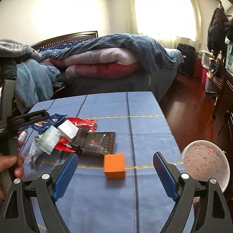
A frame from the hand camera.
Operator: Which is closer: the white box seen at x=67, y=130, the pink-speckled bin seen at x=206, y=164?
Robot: the white box
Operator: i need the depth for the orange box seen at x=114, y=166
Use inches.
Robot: approx. 6.8 in
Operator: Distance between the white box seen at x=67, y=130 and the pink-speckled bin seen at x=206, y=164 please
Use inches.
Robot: approx. 21.2 in
